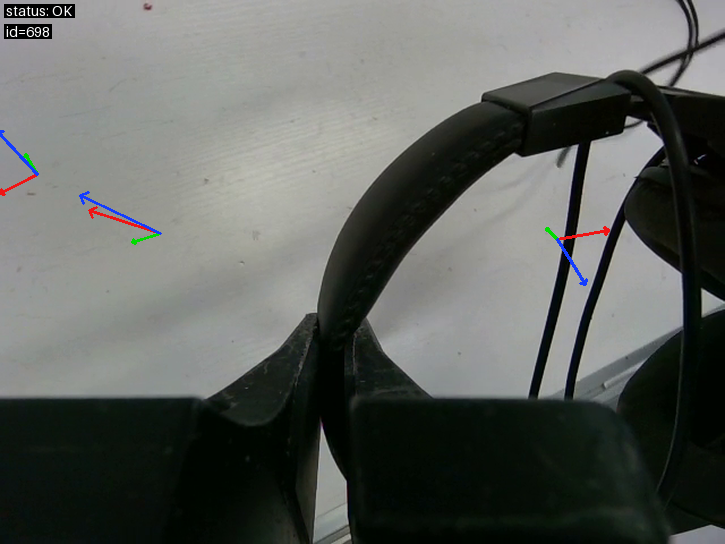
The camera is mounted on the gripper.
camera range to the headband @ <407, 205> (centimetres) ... 10
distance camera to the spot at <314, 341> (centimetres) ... 12
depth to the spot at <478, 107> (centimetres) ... 11
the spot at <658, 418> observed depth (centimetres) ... 16
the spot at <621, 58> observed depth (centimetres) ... 37
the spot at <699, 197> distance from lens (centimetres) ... 12
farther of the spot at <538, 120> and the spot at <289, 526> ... spot at <538, 120>
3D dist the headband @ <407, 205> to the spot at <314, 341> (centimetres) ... 4
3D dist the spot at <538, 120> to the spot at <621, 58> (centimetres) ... 36
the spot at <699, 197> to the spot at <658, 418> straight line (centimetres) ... 8
